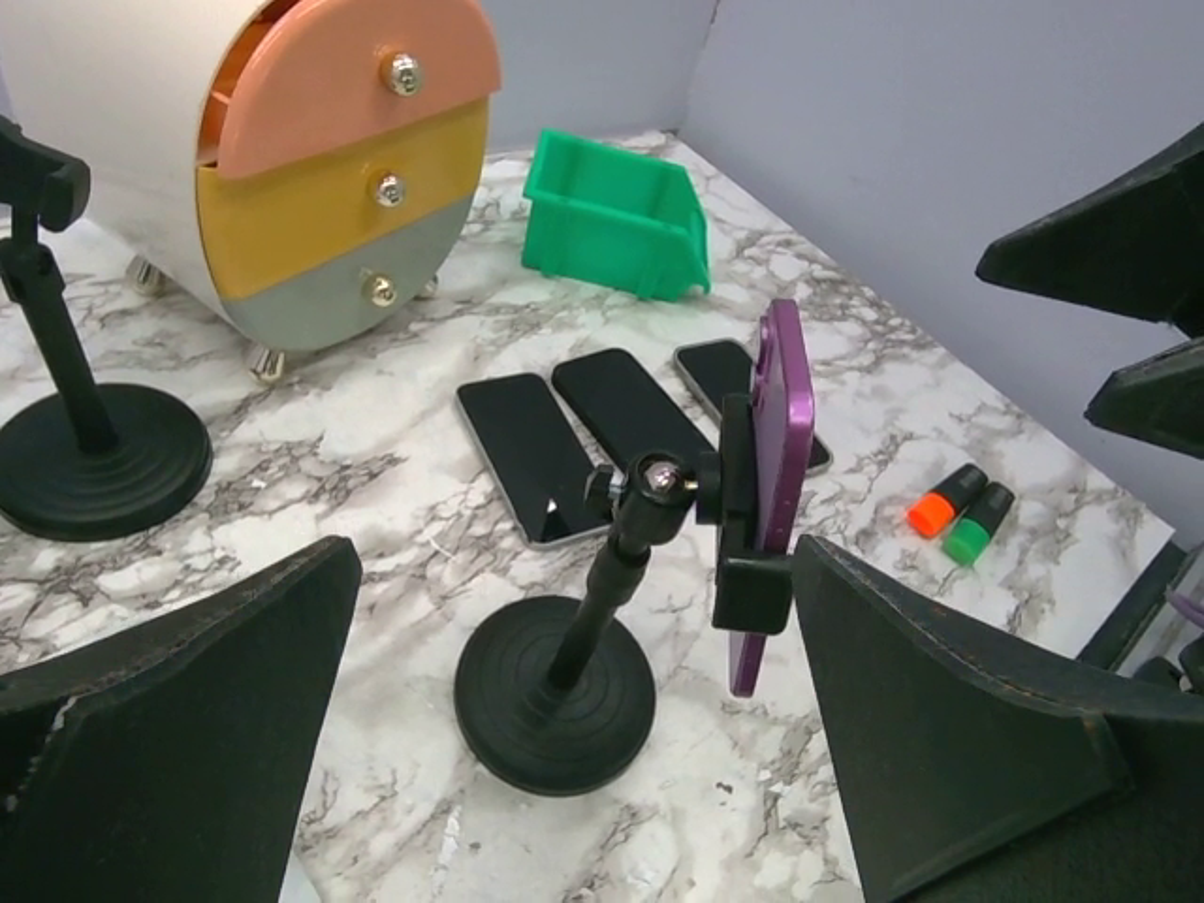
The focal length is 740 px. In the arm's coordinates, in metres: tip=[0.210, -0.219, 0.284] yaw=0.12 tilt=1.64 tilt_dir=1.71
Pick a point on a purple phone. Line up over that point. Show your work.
Purple phone: at (783, 399)
Going straight down, the gripper lands at: (448, 894)
Gap right in the image ≈ 0.058 m
Gap up in the image ≈ 0.067 m
Image right, in the arm's axes = (cos(yaw), sin(yaw)) = (cos(0.12), sin(0.12)) = (0.993, 0.120)
Image up, in the arm's axes = (-sin(yaw), cos(yaw)) = (-0.120, 0.993)
Move = gap right × image right + gap up × image up = 0.058 × (0.993, 0.120) + 0.067 × (-0.120, 0.993) = (0.050, 0.073) m
New position = tip + move = (0.210, -0.219) + (0.050, 0.073) = (0.260, -0.146) m
Length of the move = √(0.050² + 0.073²) = 0.088 m
Lined up before the move (within 0.02 m)? 0.088 ≥ 0.02, so no
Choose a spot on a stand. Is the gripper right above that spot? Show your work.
Stand: at (102, 461)
Going straight down, the gripper lands at: (448, 894)
Gap right in the image ≈ -0.230 m
Gap up in the image ≈ 0.199 m
Image right, in the arm's axes = (cos(yaw), sin(yaw)) = (cos(0.12), sin(0.12)) = (0.993, 0.120)
Image up, in the arm's axes = (-sin(yaw), cos(yaw)) = (-0.120, 0.993)
Move = gap right × image right + gap up × image up = -0.230 × (0.993, 0.120) + 0.199 × (-0.120, 0.993) = (-0.252, 0.170) m
New position = tip + move = (0.210, -0.219) + (-0.252, 0.170) = (-0.042, -0.049) m
Length of the move = √((-0.252)² + 0.170²) = 0.304 m
Lined up (within 0.02 m)? 0.304 ≥ 0.02, so no
